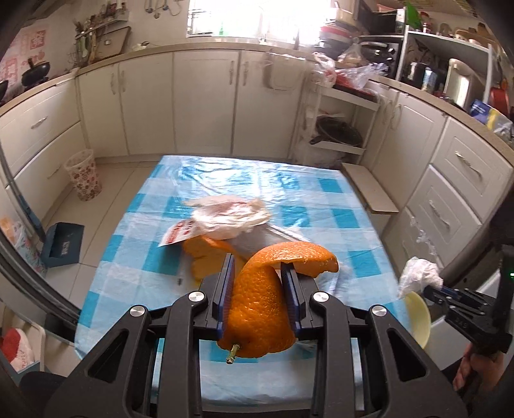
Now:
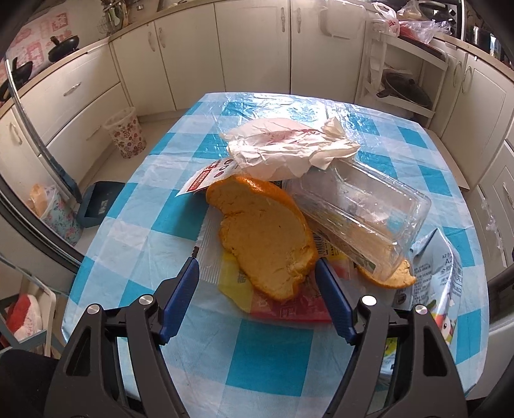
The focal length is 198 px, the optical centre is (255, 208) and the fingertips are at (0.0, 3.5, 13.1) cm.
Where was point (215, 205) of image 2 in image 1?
[188, 253]
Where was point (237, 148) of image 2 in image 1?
[199, 218]
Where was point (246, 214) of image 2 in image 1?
[208, 257]
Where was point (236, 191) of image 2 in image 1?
[200, 244]
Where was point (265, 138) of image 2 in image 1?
[215, 208]
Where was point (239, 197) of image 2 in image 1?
[202, 247]
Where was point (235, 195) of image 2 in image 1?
[200, 246]
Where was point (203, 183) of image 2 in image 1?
[176, 238]
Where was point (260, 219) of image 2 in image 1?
[217, 260]
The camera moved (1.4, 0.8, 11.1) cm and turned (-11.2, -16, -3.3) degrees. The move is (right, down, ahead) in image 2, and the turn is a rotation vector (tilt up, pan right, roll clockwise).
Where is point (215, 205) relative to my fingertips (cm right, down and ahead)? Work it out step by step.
In image 1: (188, 253)
Lens distortion: too large to triangulate
Depth ≈ 17.3 cm
Right of the camera = (x − centre x) × depth ÷ focal length = (215 − 255) × 17.3 ÷ 198 = -3.5 cm
Down from the camera = (y − centre y) × depth ÷ focal length = (205 − 208) × 17.3 ÷ 198 = -0.3 cm
Offset = (right, down, depth) − fingertips = (-3.5, -0.3, 17.3) − (0.0, 3.5, 13.1) = (-3.5, -3.8, 4.2) cm
Is that point where the fingertips would close? no
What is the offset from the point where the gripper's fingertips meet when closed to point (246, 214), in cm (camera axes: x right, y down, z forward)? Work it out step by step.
In image 1: (208, 257)
Lens distortion: too large to triangulate
Depth ≈ 16.3 cm
Right of the camera = (x − centre x) × depth ÷ focal length = (246 − 255) × 16.3 ÷ 198 = -0.7 cm
Down from the camera = (y − centre y) × depth ÷ focal length = (214 − 208) × 16.3 ÷ 198 = 0.5 cm
Offset = (right, down, depth) − fingertips = (-0.7, 0.5, 16.3) − (0.0, 3.5, 13.1) = (-0.7, -3.0, 3.2) cm
Is that point where the fingertips would close? no
